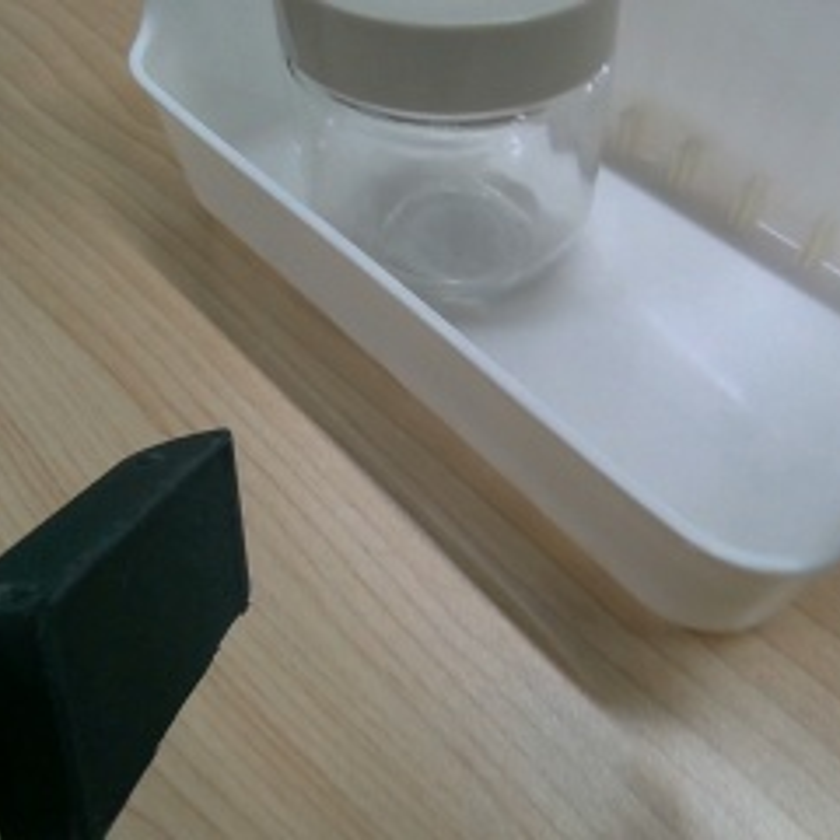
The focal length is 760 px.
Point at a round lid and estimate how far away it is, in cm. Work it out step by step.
Pixel: (414, 57)
Edges: (292, 57), (607, 57)
Size in pixels = 607 - 292 = 315 px
True size ≈ 6.7 cm
Distance = focal length × true size / size in pixels = 760 × 6.7 / 315 = 16.2 cm
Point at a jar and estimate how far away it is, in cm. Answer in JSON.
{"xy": [449, 85], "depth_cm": 15.2}
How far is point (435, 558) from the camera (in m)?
0.18
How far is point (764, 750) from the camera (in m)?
0.16
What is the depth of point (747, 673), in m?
0.17
